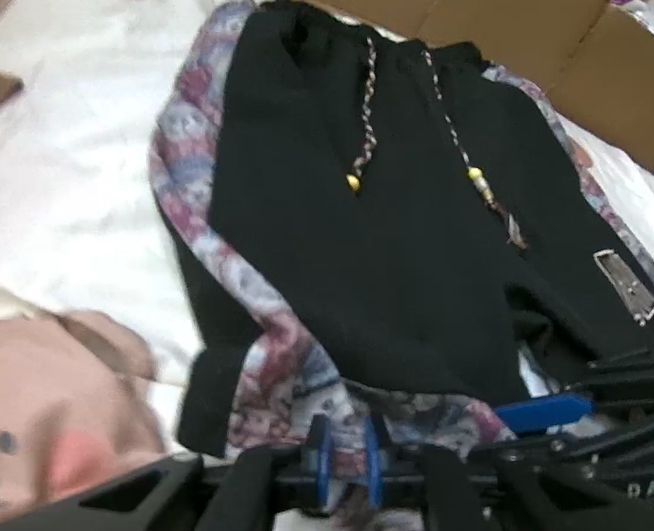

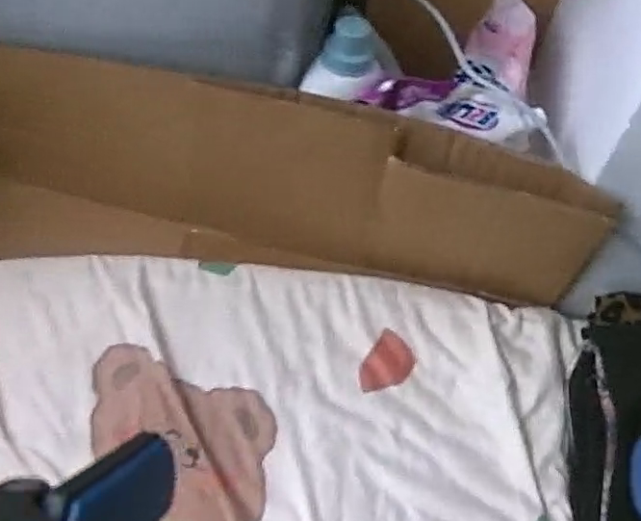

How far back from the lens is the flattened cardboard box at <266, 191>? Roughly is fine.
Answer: Around 29 inches.
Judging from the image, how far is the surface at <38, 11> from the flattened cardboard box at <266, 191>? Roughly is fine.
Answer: Around 12 inches.
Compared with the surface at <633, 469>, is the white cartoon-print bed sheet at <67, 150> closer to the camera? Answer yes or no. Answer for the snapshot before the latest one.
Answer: No.
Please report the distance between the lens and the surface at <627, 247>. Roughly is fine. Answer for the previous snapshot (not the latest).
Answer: Around 14 inches.
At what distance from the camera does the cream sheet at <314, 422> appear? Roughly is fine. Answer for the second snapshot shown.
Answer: Around 26 inches.
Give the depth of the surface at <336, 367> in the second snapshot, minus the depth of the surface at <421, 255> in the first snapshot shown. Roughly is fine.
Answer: 17 inches.
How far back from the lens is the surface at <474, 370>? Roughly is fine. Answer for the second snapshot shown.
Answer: Around 28 inches.
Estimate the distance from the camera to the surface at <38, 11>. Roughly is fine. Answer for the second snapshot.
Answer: Around 24 inches.
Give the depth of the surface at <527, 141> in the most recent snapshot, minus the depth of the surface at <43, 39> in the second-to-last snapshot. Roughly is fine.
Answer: 14 inches.
